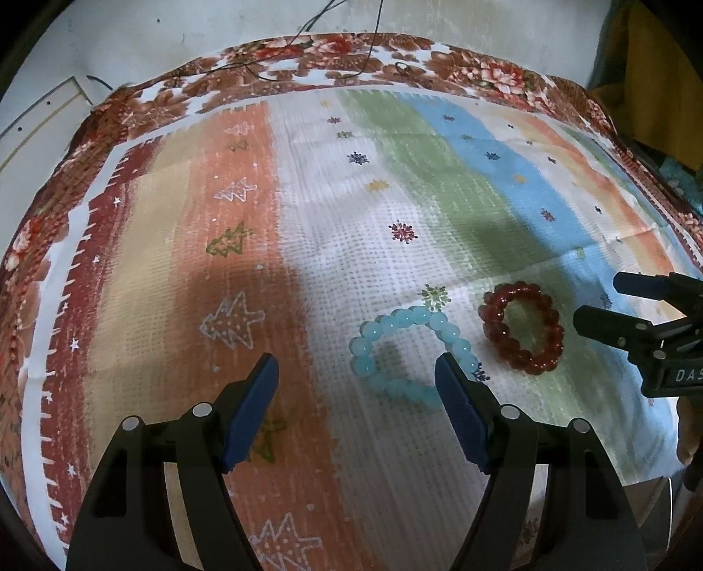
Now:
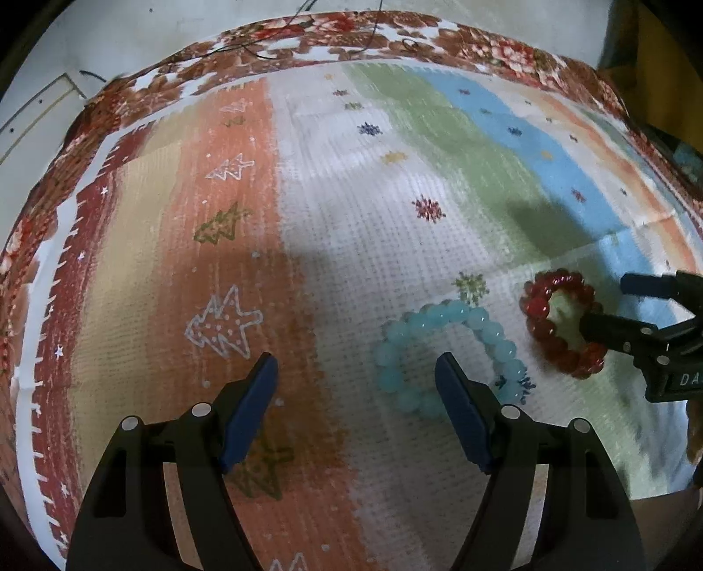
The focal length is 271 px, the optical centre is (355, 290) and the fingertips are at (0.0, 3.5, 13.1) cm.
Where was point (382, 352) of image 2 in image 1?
[359, 346]
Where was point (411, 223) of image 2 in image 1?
[387, 244]
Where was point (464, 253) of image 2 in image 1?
[430, 269]
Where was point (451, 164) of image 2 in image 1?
[426, 192]
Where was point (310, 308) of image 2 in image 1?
[303, 310]
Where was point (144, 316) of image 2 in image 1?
[162, 314]
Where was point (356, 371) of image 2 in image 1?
[338, 360]
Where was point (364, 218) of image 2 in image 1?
[348, 239]
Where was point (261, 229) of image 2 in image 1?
[264, 246]
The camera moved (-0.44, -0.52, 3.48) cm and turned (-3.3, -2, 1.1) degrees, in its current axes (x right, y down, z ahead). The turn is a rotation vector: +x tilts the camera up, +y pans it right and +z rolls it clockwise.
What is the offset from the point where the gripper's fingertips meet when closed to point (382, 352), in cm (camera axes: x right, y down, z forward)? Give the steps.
Same point in image 1: (359, 346)
Lens distortion: small
With the camera's turn undone = (359, 346) rotated by (3.3, 2, -1.1) degrees = (369, 330)
Parallax in y = 330 - 352 = -22 px
Pixels from centre = 330 - 290 = 40 px
Depth = (focal length × move down - pixels from centre × move ahead) / parallax = (271 × (-0.52) - 40 × 3.48) / (-22) = (-140.92 - 139.2) / (-22) = -280.12 / (-22) = 12.7 cm
Right of the camera = (x - centre x) × depth / focal length = (382 - 355) × 12.7 / 271 = 1.3 cm
Down from the camera = (y - centre y) × depth / focal length = (352 - 290) × 12.7 / 271 = 2.9 cm
Offset = (right, down, depth) - fingertips = (1.3, 2.9, 12.7) - (0.0, 3.5, 13.1) = (1.3, -0.6, -0.4) cm
Would the fingertips close on that exact spot? yes
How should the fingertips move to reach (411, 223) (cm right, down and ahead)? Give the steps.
Same point in image 1: (387, 244)
Lens distortion: too large to triangulate
Depth ≈ 15.7 cm
Right of the camera ≈ 3.4 cm
Down from the camera ≈ -4.0 cm
Offset = (right, down, depth) - fingertips = (3.4, -4.0, 15.7) - (0.0, 3.5, 13.1) = (3.4, -7.5, 2.6) cm
Would the fingertips close on that exact spot? no
